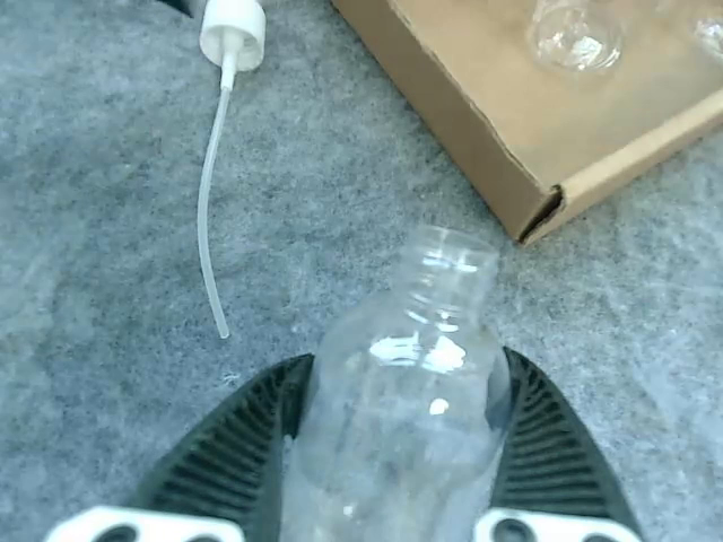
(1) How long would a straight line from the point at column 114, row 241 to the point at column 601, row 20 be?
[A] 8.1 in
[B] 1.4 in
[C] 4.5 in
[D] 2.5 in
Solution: A
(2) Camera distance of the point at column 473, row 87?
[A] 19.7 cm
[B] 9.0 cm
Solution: A
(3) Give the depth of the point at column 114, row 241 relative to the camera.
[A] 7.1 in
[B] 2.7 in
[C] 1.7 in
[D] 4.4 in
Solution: A
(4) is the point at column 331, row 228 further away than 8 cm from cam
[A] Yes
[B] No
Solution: A
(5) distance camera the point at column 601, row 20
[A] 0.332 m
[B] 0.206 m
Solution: B
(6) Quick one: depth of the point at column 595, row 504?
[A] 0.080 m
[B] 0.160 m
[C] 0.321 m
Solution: A
